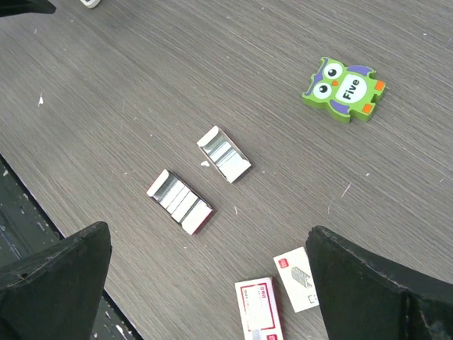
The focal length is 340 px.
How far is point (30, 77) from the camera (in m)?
0.503
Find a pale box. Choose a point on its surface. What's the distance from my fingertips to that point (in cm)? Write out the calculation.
Where the fingertips would meet: at (207, 233), depth: about 14.9 cm
Pale box: at (293, 266), depth: about 32.0 cm
Ahead = object depth - fingertip depth = 32.0 - 14.9 = 17.1 cm
Right of the fingertips: about 7.7 cm
Down from the fingertips: about 5.2 cm
Straight-line distance = sqrt(ahead^2 + right^2 + down^2) = sqrt(17.1^2 + 7.7^2 + 5.2^2) = 19.5 cm
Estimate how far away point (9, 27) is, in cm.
53.7
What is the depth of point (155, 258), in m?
0.386
